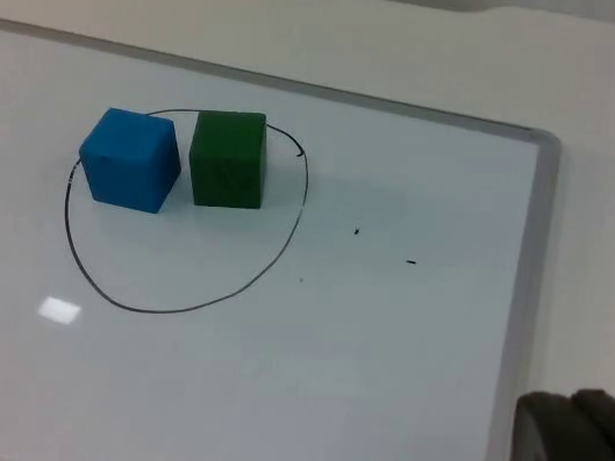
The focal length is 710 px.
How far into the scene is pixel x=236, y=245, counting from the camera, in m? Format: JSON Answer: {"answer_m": 0.491}
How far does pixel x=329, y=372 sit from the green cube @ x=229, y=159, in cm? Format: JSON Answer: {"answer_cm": 15.7}
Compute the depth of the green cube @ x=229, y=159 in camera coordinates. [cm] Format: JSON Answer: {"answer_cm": 47.5}
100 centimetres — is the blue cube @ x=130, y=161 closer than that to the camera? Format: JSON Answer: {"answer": true}
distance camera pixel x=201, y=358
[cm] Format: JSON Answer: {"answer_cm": 42.8}
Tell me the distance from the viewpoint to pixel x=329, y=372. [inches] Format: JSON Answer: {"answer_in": 16.6}
